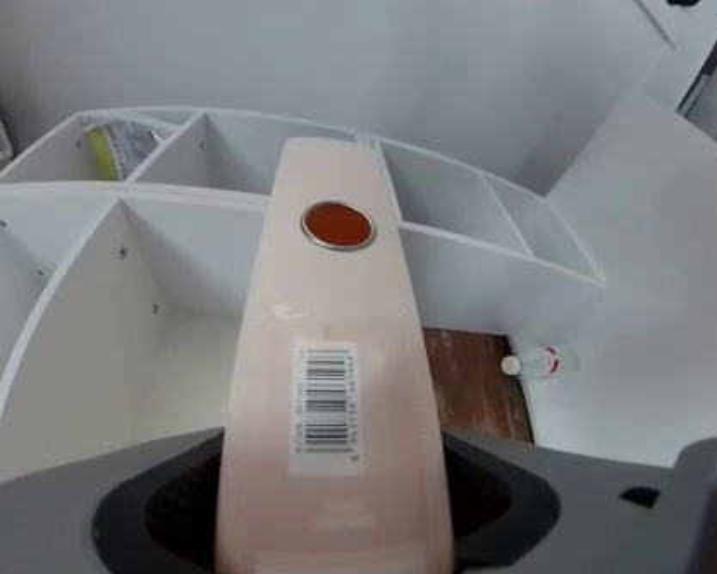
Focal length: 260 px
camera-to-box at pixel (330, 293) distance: 0.11 meters
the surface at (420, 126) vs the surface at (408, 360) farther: the surface at (420, 126)
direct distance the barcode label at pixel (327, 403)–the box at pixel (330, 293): 0.04 meters
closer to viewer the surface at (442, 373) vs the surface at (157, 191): the surface at (157, 191)
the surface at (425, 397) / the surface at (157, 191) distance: 0.32 meters
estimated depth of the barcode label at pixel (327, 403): 0.09 meters
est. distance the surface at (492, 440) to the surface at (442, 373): 0.46 meters
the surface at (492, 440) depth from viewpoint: 0.09 meters
